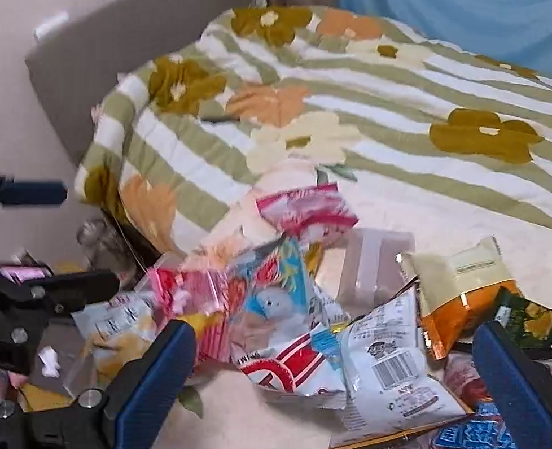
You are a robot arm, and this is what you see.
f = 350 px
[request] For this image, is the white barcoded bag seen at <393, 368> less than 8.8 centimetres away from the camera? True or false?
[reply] False.
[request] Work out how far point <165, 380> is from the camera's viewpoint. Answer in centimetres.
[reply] 8.9 centimetres.
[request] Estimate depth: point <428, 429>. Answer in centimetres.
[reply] 18.9 centimetres.
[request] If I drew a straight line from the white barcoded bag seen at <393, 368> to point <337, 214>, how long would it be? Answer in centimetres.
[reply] 17.2 centimetres.
